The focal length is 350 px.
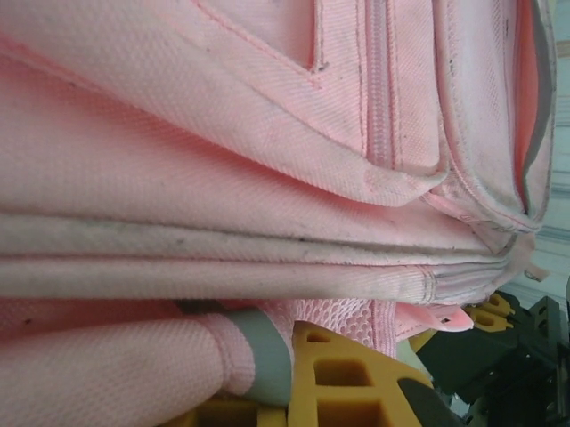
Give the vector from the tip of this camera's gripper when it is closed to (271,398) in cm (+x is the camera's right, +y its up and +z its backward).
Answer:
(-0.2, 0.3, 3.7)

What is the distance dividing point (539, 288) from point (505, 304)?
0.497 meters

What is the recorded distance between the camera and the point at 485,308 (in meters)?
0.223

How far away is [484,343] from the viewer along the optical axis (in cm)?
20.2

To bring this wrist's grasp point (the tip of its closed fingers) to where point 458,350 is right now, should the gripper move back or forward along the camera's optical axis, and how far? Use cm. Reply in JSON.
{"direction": "forward", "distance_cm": 11.8}

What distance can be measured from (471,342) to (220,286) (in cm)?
19.5

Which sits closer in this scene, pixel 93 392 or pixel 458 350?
pixel 93 392

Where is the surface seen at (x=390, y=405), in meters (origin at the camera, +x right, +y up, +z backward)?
(0.018, -0.032, -0.057)

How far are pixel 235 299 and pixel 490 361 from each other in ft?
0.652

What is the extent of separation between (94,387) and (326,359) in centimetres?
4.4

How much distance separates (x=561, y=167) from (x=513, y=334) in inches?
20.01

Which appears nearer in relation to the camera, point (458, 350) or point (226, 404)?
point (226, 404)

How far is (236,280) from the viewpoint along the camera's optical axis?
0.073m

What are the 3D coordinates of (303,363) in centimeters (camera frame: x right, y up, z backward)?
(0.4, -3.0, -6.9)

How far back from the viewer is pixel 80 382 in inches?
1.71

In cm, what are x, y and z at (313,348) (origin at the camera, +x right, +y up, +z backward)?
(0.7, -3.0, -7.5)

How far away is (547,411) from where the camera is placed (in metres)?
0.180

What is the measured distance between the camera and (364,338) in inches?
4.57

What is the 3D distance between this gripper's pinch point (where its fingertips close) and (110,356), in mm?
55

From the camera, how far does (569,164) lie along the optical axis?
0.558m

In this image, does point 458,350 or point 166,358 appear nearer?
point 166,358

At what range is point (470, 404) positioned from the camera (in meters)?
0.223

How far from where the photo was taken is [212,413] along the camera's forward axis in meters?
0.059

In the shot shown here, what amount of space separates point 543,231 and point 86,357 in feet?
2.386
